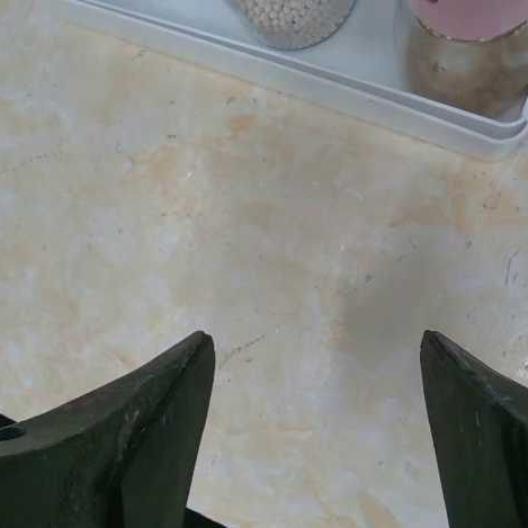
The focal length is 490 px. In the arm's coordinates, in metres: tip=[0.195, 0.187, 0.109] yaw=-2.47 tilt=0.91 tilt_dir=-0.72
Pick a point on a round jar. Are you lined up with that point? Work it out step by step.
Round jar: pixel (467, 70)
Going straight down, the gripper lands at: (365, 317)
Gap right in the picture ≈ 0.047 m
Gap up in the picture ≈ 0.097 m
Picture right, in the arm's axes = (cos(yaw), sin(yaw)) = (cos(-2.47), sin(-2.47)) = (-0.783, -0.622)
Picture up, in the arm's axes = (-sin(yaw), cos(yaw)) = (0.622, -0.783)
Move = gap right × picture right + gap up × picture up = 0.047 × (-0.783, -0.622) + 0.097 × (0.622, -0.783) = (0.024, -0.105) m
Target = tip + move = (0.195, 0.187) + (0.024, -0.105) = (0.219, 0.082) m
Distance to move = √(0.024² + (-0.105)²) = 0.108 m
Lined up (within 0.02 m)? 0.108 ≥ 0.02, so no
